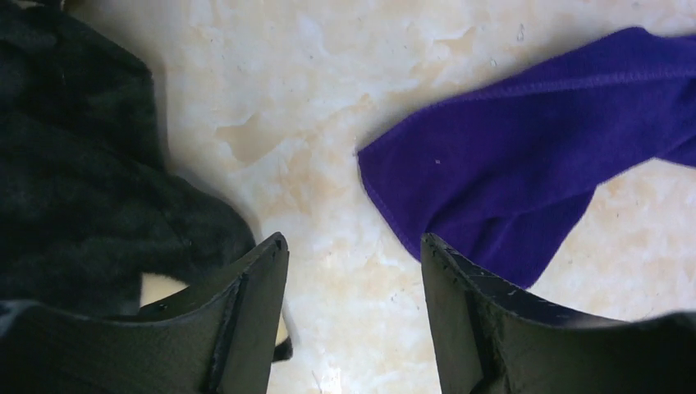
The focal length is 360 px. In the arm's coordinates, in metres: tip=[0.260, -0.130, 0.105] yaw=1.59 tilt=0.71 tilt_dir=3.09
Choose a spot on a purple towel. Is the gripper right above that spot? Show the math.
Purple towel: pixel (484, 171)
Going straight down, the gripper lands at: (345, 203)
Offset right in the picture ≈ 0.093 m
Offset up in the picture ≈ 0.022 m
Picture right, in the arm's axes = (cos(yaw), sin(yaw)) = (cos(1.59), sin(1.59)) = (-0.019, 1.000)
Picture up, in the arm's axes = (-sin(yaw), cos(yaw)) = (-1.000, -0.019)
Move = offset right · picture right + offset up · picture up = 0.093 · (-0.019, 1.000) + 0.022 · (-1.000, -0.019) = (-0.024, 0.093) m
Target = tip + move = (0.260, -0.130) + (-0.024, 0.093) = (0.236, -0.037) m
Length of the move = √((-0.024)² + 0.093²) = 0.096 m
Lined up (within 0.02 m)? 0.096 ≥ 0.02, so no
